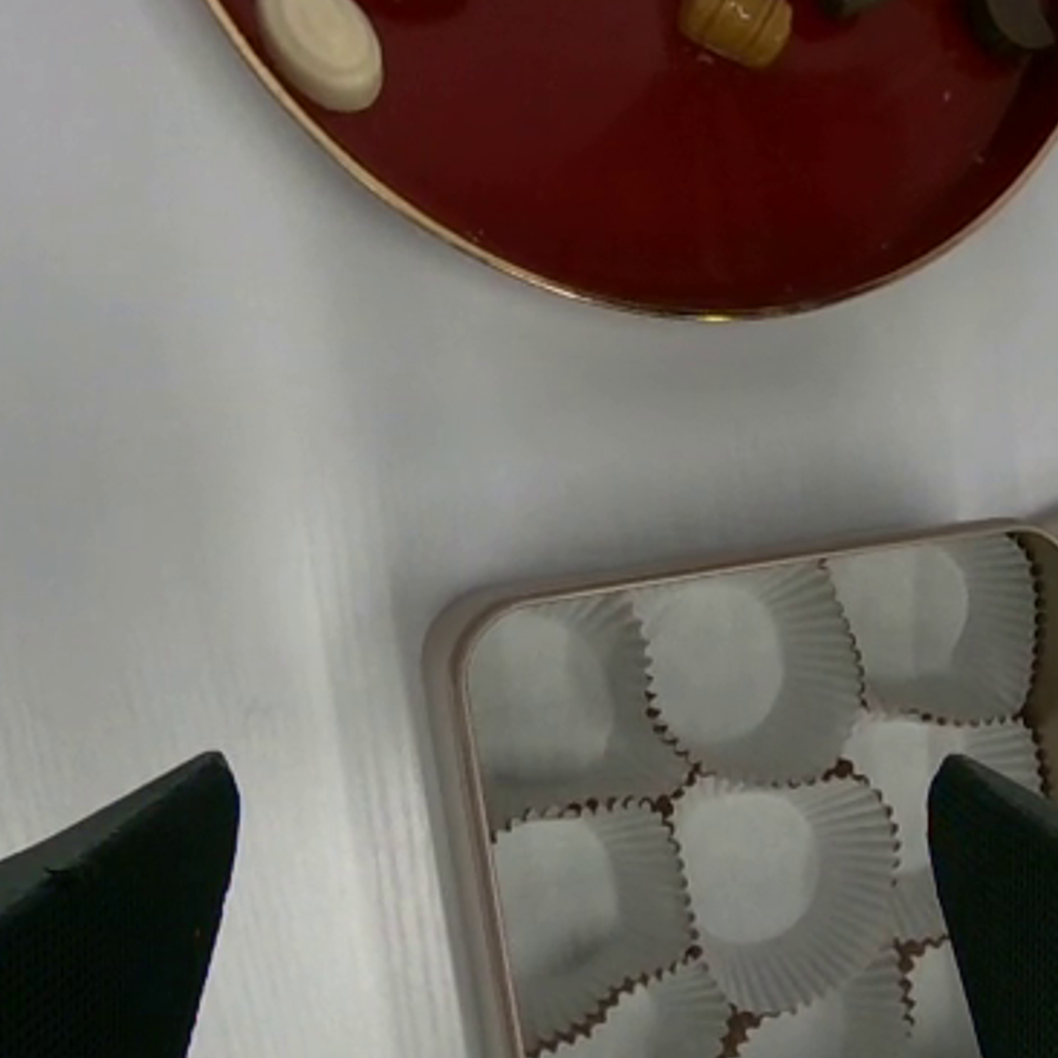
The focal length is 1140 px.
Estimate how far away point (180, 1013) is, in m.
0.129
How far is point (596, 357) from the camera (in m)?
0.335
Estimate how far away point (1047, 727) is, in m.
0.352
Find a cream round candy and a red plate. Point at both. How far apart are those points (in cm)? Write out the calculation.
Cream round candy: pixel (325, 44), depth ≈ 29.3 cm
Red plate: pixel (625, 169), depth ≈ 33.0 cm
Difference in the image plane ≈ 8.1 cm
Depth difference = 33.0 − 29.3 = 3.7 cm
Straight-line distance = √(difference in the image plane² + depth difference²) = √(8.1² + 3.7²) = 8.9 cm
